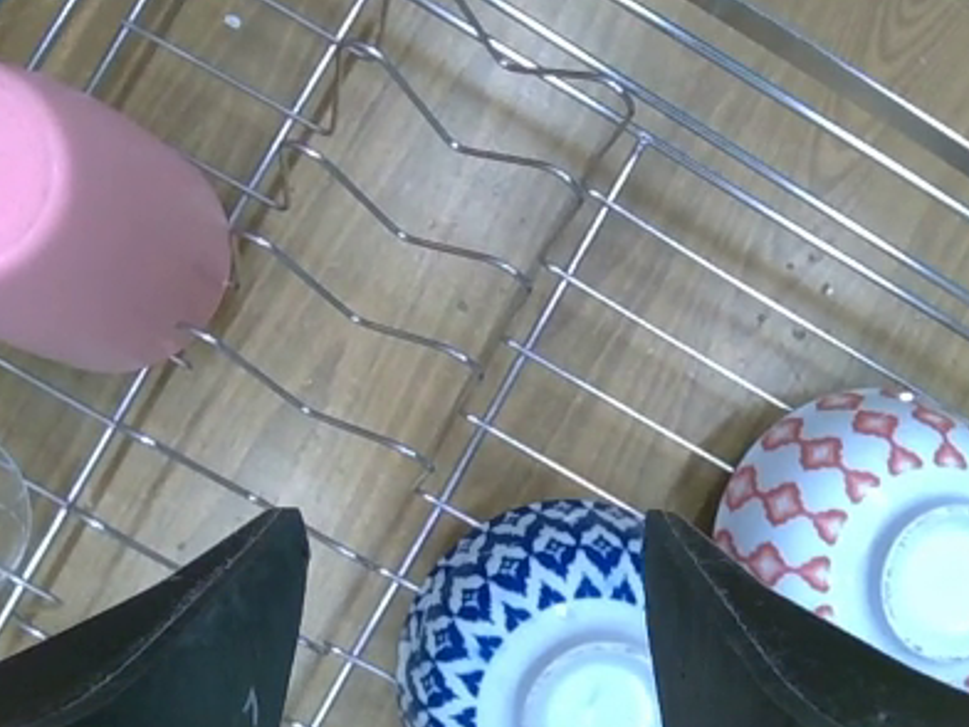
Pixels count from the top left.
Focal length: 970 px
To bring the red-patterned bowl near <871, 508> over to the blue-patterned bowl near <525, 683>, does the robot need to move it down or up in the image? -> down
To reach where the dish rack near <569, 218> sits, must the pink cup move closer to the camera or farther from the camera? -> farther
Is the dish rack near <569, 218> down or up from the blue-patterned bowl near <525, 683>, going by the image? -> up
